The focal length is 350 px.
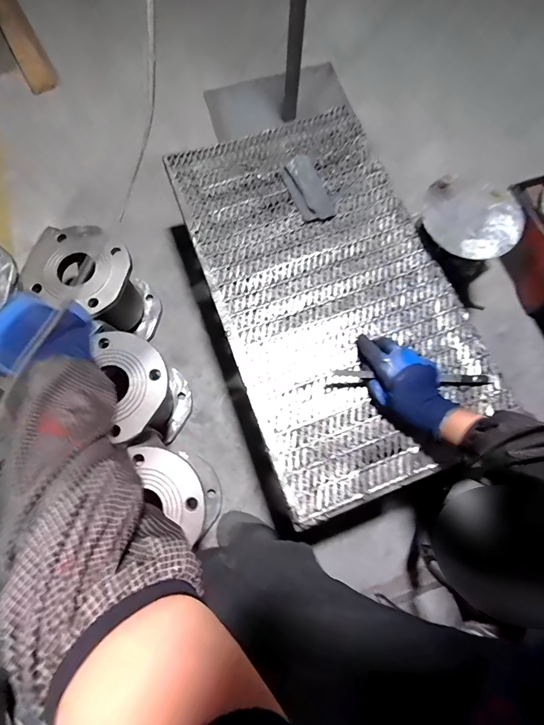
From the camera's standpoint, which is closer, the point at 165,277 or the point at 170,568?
the point at 170,568

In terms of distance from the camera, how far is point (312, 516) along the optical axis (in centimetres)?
49.8

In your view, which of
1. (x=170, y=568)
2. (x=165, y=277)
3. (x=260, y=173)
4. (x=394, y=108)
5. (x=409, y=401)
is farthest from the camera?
(x=394, y=108)

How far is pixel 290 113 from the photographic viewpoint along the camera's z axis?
3.079ft

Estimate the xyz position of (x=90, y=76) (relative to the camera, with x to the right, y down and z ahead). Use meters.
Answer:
(-0.509, -0.804, 0.984)

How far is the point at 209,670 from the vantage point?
14.7 centimetres

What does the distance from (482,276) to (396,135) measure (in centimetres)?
89.0

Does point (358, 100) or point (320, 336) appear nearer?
point (320, 336)

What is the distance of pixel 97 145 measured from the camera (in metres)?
0.94

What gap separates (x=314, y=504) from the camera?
0.50 metres

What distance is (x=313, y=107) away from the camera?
109.4 cm

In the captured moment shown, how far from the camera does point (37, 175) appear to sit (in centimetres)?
88.7

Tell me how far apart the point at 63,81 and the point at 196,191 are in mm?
789

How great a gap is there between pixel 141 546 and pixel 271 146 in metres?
0.73

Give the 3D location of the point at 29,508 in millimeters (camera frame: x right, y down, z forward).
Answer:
(-145, 87, 209)

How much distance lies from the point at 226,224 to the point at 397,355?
381 millimetres

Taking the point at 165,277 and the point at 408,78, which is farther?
the point at 408,78

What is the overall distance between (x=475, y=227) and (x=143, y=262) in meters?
0.70

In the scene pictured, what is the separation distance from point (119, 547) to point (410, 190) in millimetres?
1814

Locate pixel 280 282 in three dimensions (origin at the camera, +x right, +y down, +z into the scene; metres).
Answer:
(0.014, -0.139, 0.612)

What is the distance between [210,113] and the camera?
0.98 meters

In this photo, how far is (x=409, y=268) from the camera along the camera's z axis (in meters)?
0.62

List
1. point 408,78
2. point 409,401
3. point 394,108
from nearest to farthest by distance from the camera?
point 409,401 < point 408,78 < point 394,108
